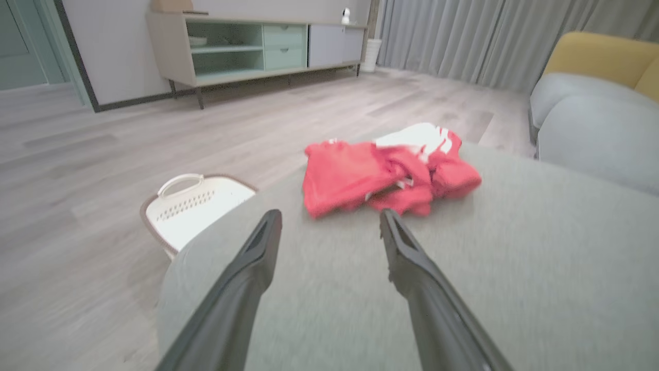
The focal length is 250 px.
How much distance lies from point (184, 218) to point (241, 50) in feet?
4.72

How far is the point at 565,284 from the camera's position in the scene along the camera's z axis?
18.6 centimetres

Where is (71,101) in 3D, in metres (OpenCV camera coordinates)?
(-1.687, -0.621, 1.548)

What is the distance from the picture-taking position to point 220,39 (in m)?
1.67

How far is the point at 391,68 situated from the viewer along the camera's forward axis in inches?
142.54

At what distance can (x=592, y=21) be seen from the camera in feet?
7.64

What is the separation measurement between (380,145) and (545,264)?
0.18 m

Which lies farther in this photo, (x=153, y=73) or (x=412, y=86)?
(x=412, y=86)

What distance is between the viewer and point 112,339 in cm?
49.4

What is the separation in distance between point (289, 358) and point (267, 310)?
3.5 centimetres

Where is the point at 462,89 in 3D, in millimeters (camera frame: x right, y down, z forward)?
(1448, -1170, 2715)

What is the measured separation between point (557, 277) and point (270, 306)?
223 millimetres

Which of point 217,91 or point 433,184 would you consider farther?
point 217,91

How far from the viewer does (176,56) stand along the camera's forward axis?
142.6cm

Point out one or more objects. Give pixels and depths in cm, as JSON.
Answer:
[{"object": "wood floor", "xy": [77, 169], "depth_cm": 96.8}, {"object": "sideboard", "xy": [247, 46], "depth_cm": 168.6}]

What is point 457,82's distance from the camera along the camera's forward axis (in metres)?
3.06

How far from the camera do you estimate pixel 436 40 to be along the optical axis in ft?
10.47
